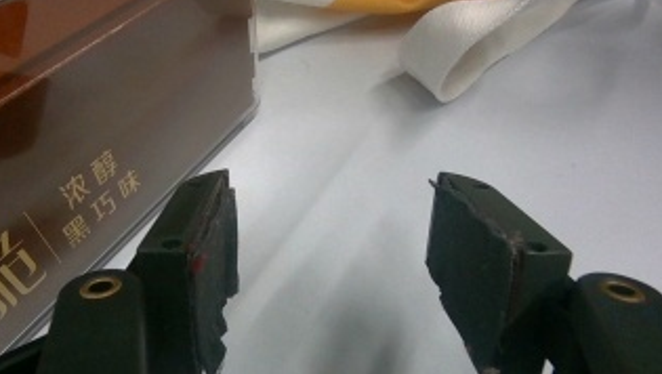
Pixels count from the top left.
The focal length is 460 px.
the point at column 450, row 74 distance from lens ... 7.0 in
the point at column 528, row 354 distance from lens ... 3.1 in
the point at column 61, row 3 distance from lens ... 3.3 in
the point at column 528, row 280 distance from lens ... 2.9 in
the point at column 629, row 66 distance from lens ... 8.1 in
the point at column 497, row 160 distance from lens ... 6.4 in
